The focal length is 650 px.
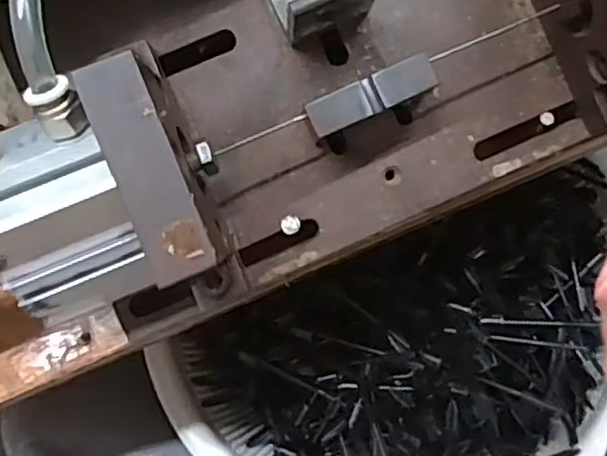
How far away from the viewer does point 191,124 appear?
0.267 metres

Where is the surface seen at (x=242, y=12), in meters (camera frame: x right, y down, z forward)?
(-0.025, -0.089, 0.265)

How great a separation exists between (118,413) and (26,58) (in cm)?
32.3

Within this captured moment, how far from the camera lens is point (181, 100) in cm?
26.6

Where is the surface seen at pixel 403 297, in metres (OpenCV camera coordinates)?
(0.064, 0.042, 0.415)

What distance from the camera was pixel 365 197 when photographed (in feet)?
0.890

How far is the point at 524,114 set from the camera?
27.2 cm

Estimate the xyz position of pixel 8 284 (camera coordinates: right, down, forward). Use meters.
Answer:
(-0.096, 0.018, 0.222)

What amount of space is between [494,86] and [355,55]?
0.061 metres

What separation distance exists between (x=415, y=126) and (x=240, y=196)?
0.078 m

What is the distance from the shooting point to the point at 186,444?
0.452m

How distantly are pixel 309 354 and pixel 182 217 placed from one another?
255 millimetres

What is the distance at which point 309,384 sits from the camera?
1.450 ft

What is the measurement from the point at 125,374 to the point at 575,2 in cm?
37.1

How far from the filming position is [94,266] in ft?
0.755

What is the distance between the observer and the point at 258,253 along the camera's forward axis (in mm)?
272

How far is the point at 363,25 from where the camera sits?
26.7 cm

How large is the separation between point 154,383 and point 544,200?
0.294 meters
